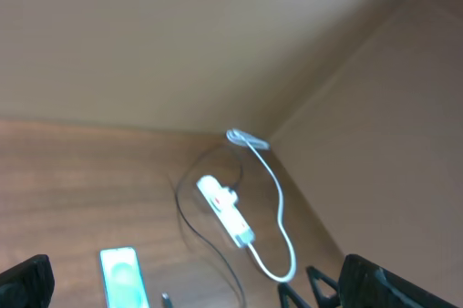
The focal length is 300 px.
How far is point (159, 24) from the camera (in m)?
0.599
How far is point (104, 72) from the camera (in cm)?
64.0
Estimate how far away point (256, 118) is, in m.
1.052
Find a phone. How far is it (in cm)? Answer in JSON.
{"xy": [128, 303], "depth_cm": 51.1}
